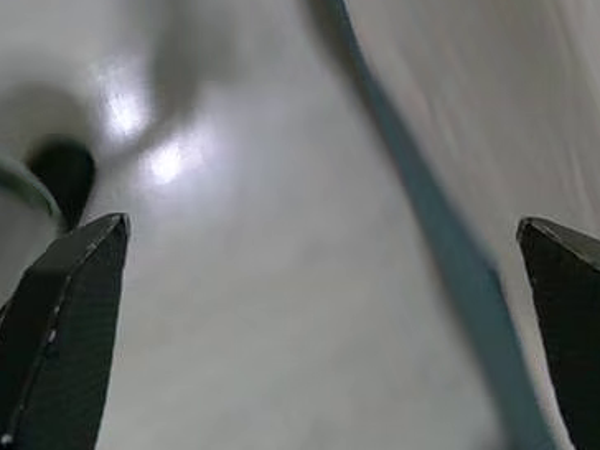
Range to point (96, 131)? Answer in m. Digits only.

0.616

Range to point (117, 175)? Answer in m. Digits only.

0.634

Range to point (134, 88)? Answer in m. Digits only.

0.617

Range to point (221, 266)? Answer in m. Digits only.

0.695

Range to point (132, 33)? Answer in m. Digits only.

0.602

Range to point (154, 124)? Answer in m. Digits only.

0.632

